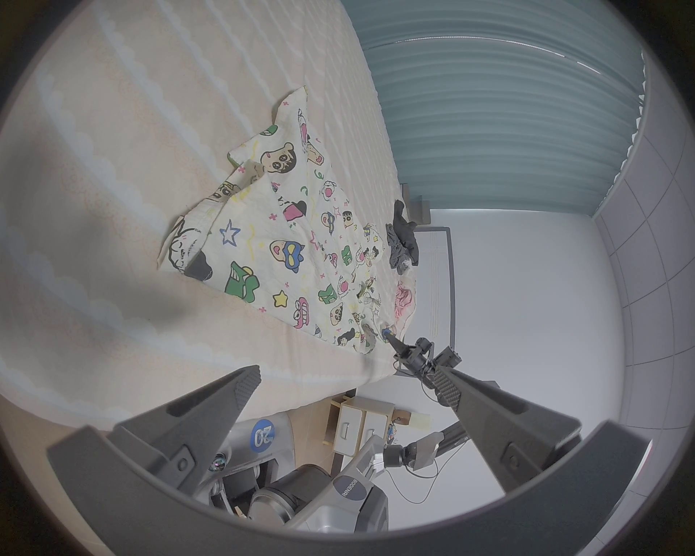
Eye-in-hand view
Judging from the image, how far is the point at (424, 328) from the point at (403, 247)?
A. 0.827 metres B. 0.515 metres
A.
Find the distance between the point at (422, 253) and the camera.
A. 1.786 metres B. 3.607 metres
A.
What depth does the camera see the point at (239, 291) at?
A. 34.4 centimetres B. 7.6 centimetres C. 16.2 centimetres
C.
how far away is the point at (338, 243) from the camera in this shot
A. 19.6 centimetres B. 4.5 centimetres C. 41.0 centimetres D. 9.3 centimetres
C.
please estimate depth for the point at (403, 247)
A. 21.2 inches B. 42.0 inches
B.
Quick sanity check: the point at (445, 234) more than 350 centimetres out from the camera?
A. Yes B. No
B.
